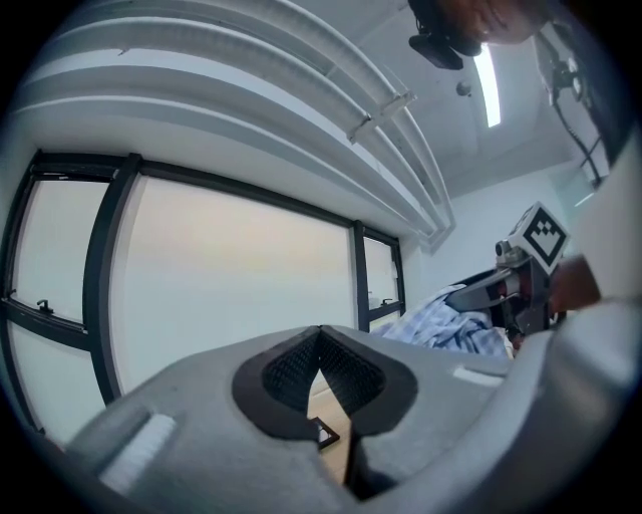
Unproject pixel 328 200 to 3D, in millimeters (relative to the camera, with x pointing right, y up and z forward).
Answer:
(40, 391, 1042)

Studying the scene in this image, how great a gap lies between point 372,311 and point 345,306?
12.84 inches

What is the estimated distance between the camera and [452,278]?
2.129 metres

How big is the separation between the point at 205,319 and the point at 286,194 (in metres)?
0.864

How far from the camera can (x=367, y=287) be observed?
132.2cm

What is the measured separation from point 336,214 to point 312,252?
40.9 centimetres

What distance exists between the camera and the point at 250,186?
2.647 ft

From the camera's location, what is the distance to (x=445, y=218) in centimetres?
227.0

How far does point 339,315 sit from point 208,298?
91.9 cm

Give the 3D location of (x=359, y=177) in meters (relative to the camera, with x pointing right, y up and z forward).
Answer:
(0.288, 0.612, 1.094)

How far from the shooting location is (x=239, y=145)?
525mm

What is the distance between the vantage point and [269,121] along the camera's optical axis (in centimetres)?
61.4

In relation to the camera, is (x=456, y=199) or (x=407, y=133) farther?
(x=456, y=199)

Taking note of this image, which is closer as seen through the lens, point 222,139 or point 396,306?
point 222,139

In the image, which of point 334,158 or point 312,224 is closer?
point 334,158

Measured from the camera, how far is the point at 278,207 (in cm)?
98.5

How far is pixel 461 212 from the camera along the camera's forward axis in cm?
208.4
